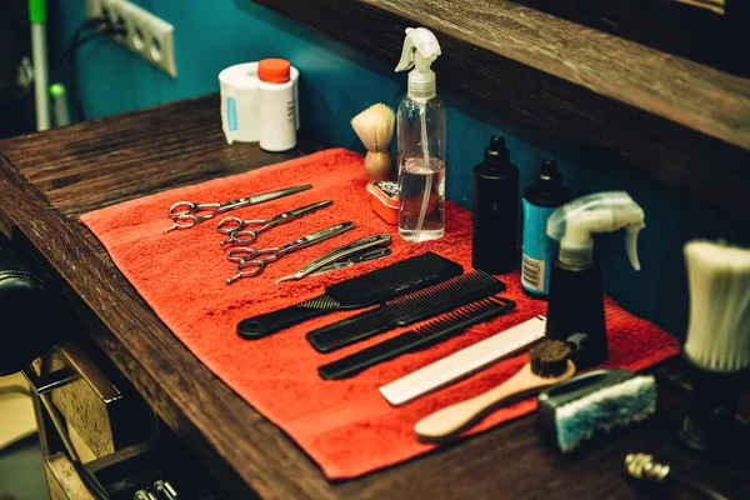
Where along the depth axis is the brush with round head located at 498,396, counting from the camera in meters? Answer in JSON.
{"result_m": 1.15}
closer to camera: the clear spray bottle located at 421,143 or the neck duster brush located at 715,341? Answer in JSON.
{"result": "neck duster brush"}
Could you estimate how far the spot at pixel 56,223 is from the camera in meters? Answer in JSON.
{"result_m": 1.45}
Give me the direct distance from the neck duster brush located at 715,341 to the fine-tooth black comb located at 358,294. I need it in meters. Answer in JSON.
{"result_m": 0.36}
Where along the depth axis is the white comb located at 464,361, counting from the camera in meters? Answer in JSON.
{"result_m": 1.20}
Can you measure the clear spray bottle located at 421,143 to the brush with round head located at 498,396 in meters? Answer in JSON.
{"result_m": 0.35}
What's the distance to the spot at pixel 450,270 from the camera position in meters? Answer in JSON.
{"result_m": 1.34}
